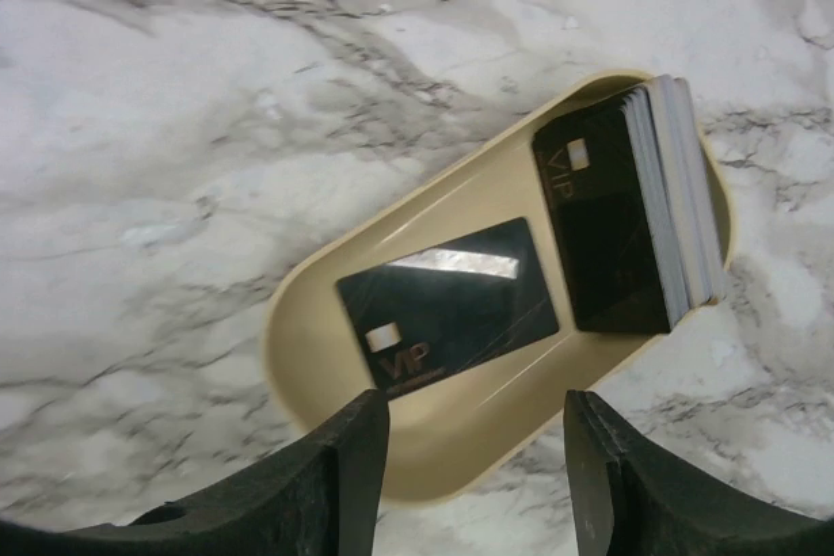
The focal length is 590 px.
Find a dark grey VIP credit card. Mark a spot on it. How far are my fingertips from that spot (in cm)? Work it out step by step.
Where the fingertips would meet: at (477, 402), depth ≈ 14.9 cm
Dark grey VIP credit card: at (450, 305), depth ≈ 25.0 cm
Forward = object depth − fingertip depth = 25.0 − 14.9 = 10.1 cm
Right of the fingertips ≈ -1.6 cm
Down from the fingertips ≈ -2.8 cm
Distance = √(forward² + right² + down²) = √(10.1² + (-1.6)² + (-2.8)²) = 10.6 cm
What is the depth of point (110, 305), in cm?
21.2
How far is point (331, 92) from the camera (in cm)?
22.7
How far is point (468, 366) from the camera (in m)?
0.256
